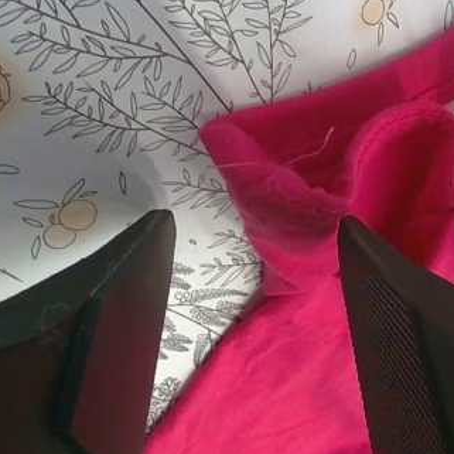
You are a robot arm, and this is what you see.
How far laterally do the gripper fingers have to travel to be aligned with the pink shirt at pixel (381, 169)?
From here, 3.7 cm to the right.
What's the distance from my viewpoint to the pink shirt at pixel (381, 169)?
Roughly 15.8 cm from the viewpoint.
